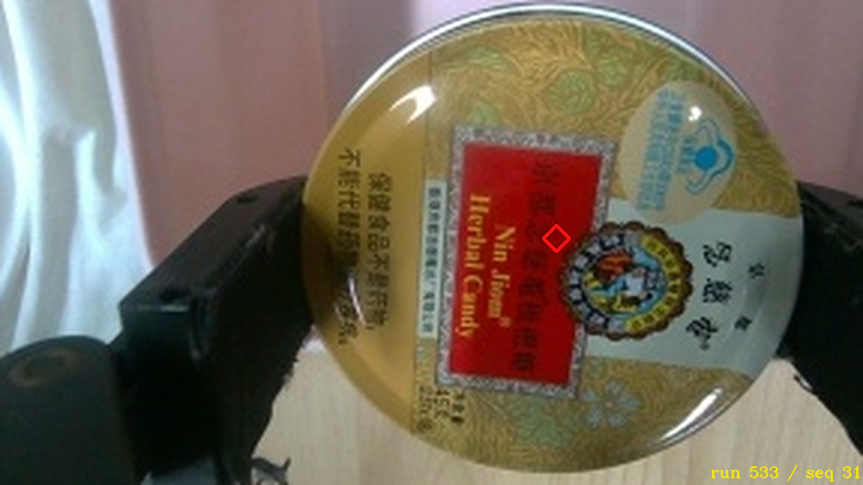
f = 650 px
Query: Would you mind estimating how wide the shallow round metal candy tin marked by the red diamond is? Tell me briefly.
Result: Around 0.066 m, I'd say.
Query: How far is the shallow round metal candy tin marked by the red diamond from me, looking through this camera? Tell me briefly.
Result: Roughly 0.085 m.
